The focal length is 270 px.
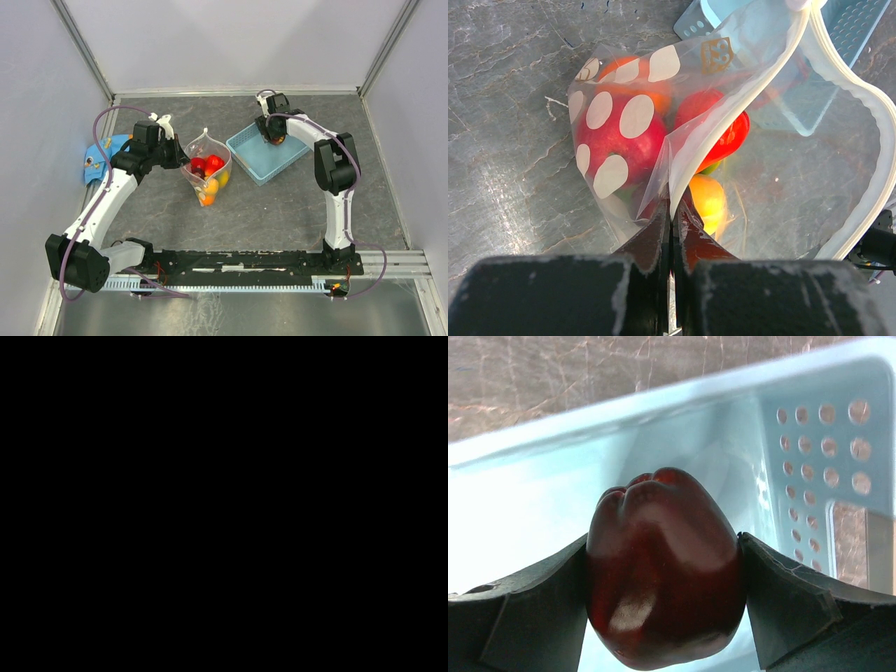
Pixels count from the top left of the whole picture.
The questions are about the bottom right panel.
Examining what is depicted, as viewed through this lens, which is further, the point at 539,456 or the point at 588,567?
the point at 539,456

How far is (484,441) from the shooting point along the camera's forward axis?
0.232 ft

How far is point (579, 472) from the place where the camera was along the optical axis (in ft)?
0.508

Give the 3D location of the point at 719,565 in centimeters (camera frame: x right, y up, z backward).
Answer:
(1.9, -2.4, -10.7)

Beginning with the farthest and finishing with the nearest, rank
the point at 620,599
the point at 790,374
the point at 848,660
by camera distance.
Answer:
the point at 620,599, the point at 790,374, the point at 848,660

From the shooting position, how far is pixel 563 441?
0.145 meters

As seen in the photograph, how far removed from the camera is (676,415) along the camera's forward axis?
155 mm

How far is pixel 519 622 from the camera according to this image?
6.9 centimetres

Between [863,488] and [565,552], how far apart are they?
128 mm

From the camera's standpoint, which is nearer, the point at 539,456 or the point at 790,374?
the point at 790,374

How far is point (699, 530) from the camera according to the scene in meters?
0.108

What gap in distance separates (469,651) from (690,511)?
0.255ft

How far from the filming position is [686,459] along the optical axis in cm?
16.4

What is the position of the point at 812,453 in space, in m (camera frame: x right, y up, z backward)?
(0.070, 0.025, -0.135)

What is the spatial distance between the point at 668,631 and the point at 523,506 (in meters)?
0.109

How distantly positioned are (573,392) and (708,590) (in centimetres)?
12.2

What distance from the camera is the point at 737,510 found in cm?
18.1
